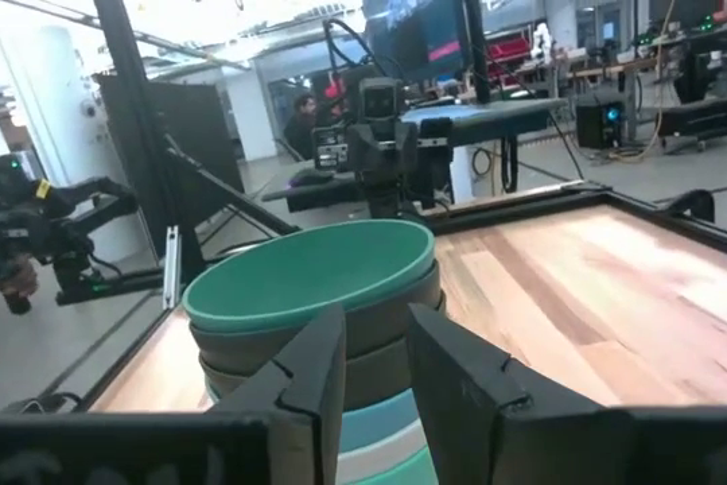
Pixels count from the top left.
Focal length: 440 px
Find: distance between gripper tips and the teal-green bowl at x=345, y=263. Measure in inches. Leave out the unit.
8.2
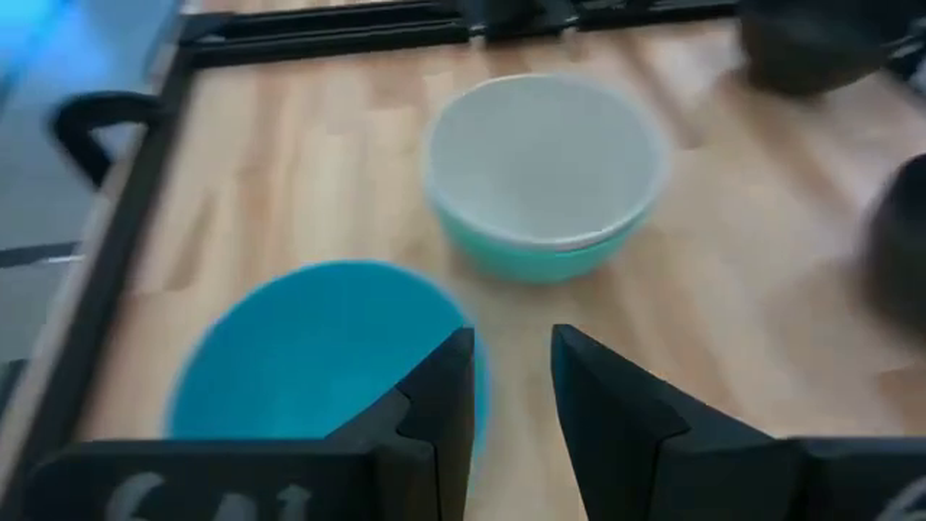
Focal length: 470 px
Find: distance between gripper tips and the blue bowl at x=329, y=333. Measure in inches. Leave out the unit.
7.7
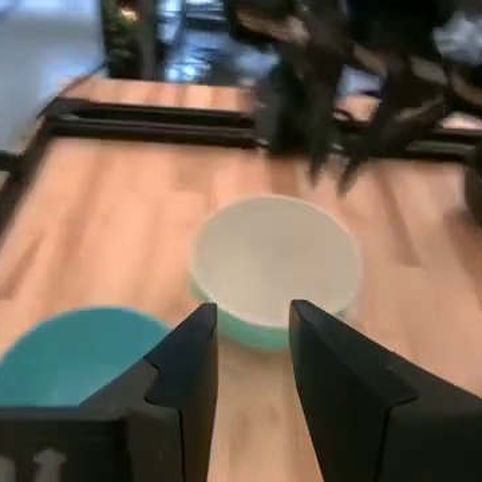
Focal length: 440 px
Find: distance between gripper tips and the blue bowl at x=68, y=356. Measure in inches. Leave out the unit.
11.0
